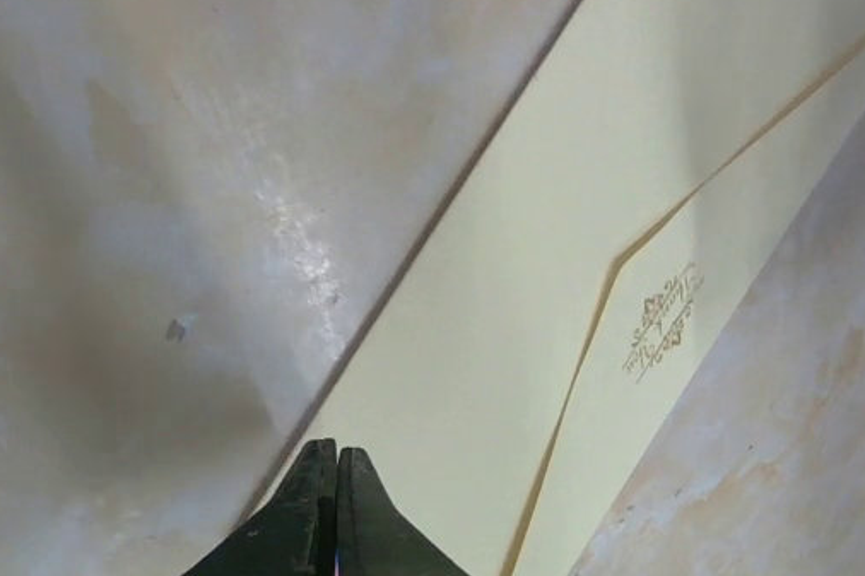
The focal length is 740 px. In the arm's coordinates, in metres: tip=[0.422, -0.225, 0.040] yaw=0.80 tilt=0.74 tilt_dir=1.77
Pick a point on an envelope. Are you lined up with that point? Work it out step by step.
Envelope: pixel (696, 45)
Going straight down, the gripper lands at: (292, 434)
Error right in the image ~ 0.112 m
Error up in the image ~ 0.088 m
Image right, in the arm's axes = (cos(yaw), sin(yaw)) = (cos(0.80), sin(0.80)) = (0.697, 0.717)
Image up, in the arm's axes = (-sin(yaw), cos(yaw)) = (-0.717, 0.697)
Move = error right * image right + error up * image up = 0.112 * (0.697, 0.717) + 0.088 * (-0.717, 0.697) = (0.015, 0.142) m
Target = tip + move = (0.422, -0.225) + (0.015, 0.142) = (0.437, -0.083) m
Distance to move = sqrt(0.015**2 + 0.142**2) = 0.143 m
Lined up (within 0.02 m)? 0.143 >= 0.02, so no
